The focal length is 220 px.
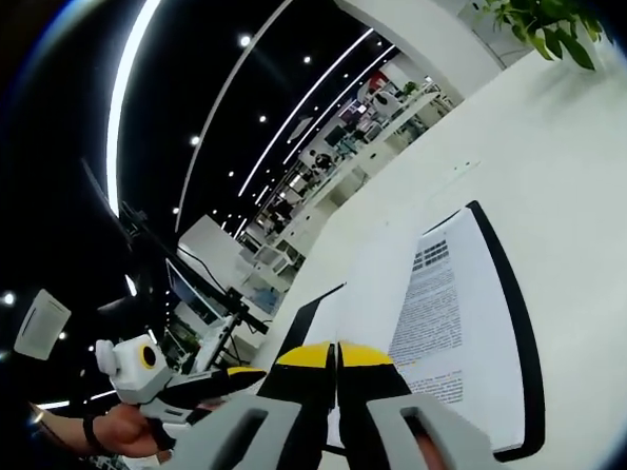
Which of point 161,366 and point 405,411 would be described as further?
point 161,366

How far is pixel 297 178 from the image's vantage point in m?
5.70

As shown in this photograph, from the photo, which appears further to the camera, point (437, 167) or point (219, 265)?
point (219, 265)

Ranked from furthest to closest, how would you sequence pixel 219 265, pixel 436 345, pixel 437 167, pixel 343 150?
pixel 343 150 → pixel 219 265 → pixel 437 167 → pixel 436 345

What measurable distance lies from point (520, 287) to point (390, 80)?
294.99 inches

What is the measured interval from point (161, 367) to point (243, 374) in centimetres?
10.4

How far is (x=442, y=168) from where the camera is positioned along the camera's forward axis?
1.465 ft

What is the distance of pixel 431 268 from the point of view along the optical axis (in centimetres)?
25.2

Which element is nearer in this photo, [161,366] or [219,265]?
[161,366]

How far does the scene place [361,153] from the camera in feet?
8.54

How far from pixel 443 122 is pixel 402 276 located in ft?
2.51

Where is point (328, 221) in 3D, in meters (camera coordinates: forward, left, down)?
(1.153, -0.076, -0.068)

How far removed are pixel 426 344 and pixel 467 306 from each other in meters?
0.05

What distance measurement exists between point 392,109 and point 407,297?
449.7cm

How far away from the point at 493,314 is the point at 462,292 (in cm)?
5.1

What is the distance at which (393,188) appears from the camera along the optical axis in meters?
0.65

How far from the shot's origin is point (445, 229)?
0.28 metres

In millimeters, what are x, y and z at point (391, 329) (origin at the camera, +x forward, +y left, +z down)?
(232, -90, 110)

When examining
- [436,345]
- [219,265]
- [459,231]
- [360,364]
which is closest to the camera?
[360,364]

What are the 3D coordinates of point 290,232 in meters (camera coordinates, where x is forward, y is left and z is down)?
(3.075, 0.320, -0.038)

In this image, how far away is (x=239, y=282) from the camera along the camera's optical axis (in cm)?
429.2

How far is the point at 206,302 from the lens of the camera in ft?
1.77

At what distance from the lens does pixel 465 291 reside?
0.588 ft
